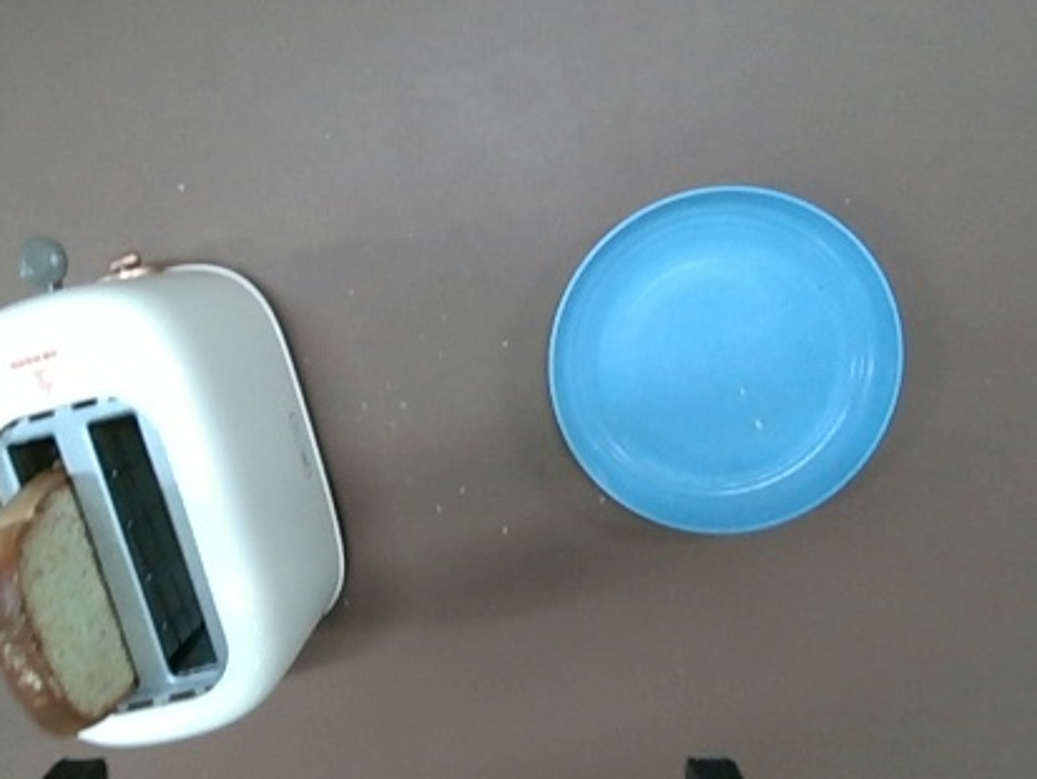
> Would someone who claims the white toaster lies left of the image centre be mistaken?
no
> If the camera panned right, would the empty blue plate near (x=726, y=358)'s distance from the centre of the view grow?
no
